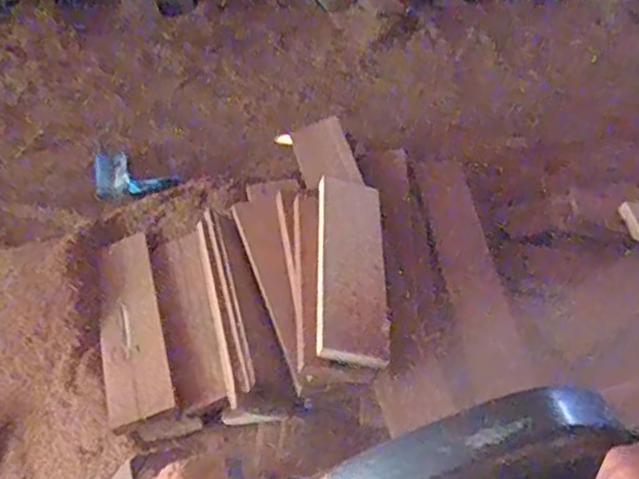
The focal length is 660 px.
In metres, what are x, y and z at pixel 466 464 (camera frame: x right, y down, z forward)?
(0.070, 0.108, 0.314)

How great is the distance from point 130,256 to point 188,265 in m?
0.143

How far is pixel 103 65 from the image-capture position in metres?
2.105

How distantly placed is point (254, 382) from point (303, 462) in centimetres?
16.6

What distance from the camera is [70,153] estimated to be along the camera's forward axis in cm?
206.9

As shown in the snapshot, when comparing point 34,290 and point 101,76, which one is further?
point 101,76

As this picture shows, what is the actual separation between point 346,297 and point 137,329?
0.417 meters

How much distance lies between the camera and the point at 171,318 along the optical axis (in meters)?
1.237

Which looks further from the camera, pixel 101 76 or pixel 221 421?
pixel 101 76

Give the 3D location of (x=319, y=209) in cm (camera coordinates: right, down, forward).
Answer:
(-0.1, -5.6, 122.0)

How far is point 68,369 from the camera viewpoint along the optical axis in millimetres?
1194

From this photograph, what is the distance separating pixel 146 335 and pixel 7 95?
1215 millimetres

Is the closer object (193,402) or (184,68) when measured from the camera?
(193,402)

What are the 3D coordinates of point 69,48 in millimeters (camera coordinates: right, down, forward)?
(-787, -603, 2068)

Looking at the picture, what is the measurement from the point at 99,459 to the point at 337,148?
0.799 m

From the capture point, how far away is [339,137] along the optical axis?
4.858ft

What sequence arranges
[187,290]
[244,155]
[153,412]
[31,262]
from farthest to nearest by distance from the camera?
[244,155]
[31,262]
[187,290]
[153,412]

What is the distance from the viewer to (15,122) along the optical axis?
204.5 centimetres

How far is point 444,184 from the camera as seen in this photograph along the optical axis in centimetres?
136.0

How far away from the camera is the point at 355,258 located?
3.778 feet

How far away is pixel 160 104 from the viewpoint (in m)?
2.156

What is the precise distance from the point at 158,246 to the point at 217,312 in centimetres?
25.0

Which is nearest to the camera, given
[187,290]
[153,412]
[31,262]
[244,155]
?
[153,412]
